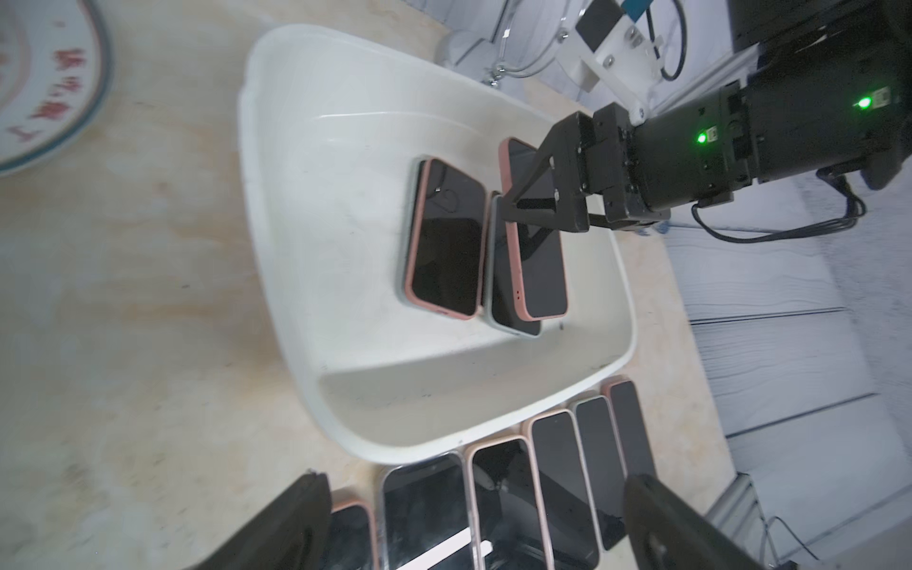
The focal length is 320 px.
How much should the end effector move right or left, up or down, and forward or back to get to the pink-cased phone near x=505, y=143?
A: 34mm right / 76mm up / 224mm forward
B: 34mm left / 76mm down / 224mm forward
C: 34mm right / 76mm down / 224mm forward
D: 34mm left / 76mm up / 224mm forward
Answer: A
